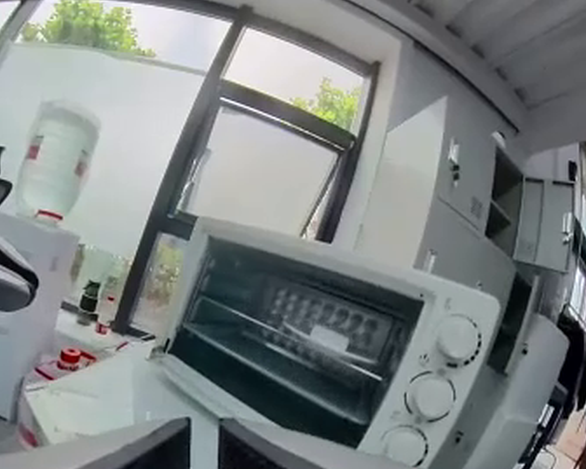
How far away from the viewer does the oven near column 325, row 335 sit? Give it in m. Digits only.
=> 0.346
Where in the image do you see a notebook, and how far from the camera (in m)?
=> Not in the image.
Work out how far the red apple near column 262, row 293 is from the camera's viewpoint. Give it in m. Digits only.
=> Not in view.
